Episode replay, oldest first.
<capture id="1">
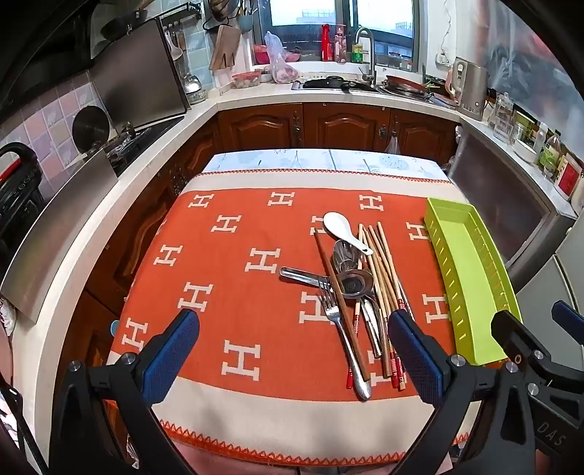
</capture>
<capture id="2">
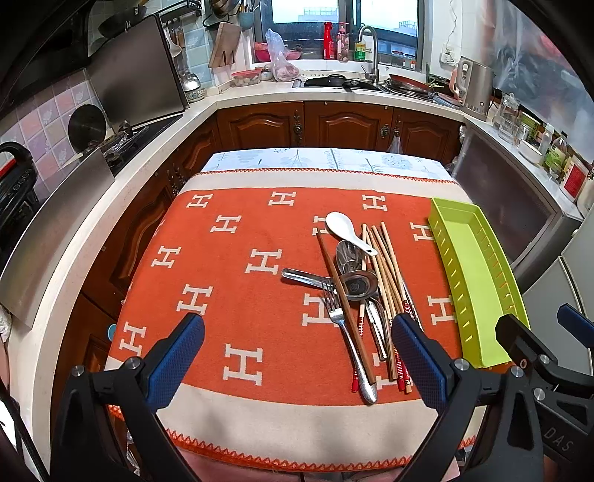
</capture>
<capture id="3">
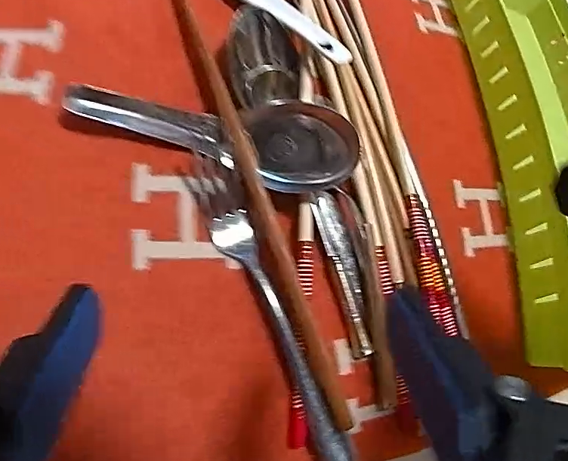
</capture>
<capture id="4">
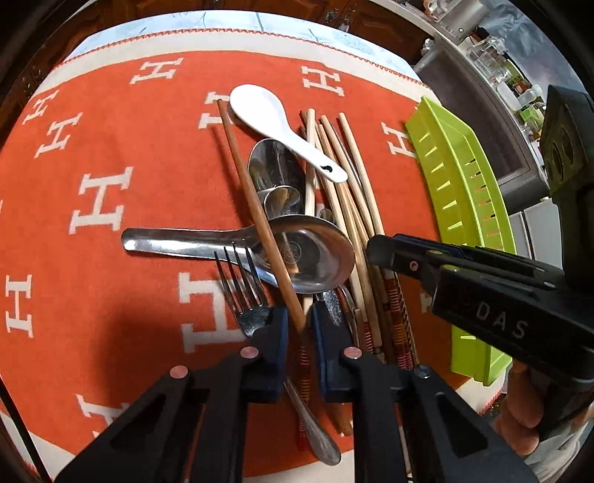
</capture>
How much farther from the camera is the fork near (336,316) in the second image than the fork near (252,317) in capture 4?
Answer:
14.9 cm
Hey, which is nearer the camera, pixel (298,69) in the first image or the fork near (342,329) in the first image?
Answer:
the fork near (342,329) in the first image
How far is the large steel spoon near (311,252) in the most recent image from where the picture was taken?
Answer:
12.5 cm
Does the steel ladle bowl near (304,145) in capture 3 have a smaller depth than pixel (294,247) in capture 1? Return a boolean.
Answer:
true
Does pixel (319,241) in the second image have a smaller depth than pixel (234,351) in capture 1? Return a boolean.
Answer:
false
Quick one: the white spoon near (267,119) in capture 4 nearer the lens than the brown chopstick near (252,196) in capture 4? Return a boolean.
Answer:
false
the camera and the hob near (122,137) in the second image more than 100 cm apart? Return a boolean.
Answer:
false
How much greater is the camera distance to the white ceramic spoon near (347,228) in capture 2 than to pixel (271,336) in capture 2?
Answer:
9.9 cm
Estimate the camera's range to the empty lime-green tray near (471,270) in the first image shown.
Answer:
29.4 cm
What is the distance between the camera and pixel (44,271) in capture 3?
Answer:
16.7 cm
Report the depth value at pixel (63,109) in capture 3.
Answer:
18.3 cm
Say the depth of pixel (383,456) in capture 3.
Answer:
20.2 cm
